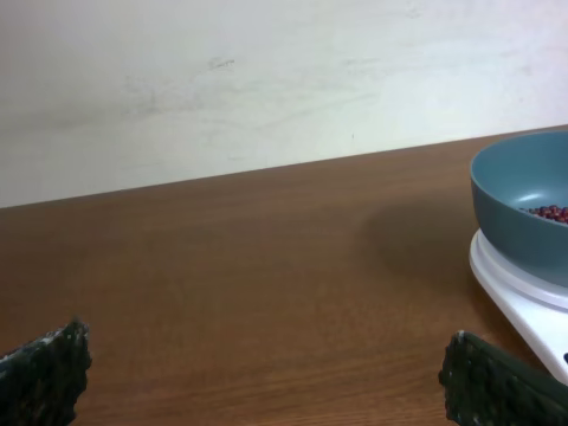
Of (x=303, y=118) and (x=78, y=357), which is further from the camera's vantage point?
(x=303, y=118)

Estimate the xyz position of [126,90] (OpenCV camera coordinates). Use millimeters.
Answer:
(-234, -181, 560)

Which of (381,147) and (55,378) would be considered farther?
(381,147)

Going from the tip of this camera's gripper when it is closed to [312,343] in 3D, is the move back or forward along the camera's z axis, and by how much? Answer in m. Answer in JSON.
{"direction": "forward", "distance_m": 0.218}

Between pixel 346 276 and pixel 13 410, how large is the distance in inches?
13.04

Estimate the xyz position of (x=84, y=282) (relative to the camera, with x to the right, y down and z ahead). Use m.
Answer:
(-0.225, 0.078, 0.424)

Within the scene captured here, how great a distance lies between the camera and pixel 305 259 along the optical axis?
0.409m

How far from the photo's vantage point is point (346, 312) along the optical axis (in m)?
0.336

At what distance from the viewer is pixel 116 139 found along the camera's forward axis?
59.5 centimetres

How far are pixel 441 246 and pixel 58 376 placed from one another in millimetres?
381

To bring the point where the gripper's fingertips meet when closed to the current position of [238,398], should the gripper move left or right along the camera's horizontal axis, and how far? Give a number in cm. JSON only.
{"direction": "left", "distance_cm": 3.0}

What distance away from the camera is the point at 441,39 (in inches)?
21.84

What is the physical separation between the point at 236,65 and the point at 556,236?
45.4cm

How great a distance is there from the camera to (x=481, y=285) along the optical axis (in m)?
0.344

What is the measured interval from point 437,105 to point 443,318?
1.302 ft

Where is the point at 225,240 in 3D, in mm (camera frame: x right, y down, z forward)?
(-71, 33, 462)

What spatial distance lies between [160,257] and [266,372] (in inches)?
8.49

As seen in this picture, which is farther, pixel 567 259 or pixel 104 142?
pixel 104 142

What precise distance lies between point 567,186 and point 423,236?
0.136m

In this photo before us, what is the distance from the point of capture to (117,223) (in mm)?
538

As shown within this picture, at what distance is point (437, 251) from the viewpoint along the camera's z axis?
0.393 metres

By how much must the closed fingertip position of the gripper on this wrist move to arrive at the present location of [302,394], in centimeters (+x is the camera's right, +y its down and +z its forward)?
(1.7, 9.6, 17.9)

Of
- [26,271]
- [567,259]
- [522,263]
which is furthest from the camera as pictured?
[26,271]

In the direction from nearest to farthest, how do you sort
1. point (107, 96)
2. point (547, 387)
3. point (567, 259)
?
point (547, 387) → point (567, 259) → point (107, 96)

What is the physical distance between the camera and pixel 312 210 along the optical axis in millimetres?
497

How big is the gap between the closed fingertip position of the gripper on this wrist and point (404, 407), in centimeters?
20.6

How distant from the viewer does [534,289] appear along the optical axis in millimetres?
289
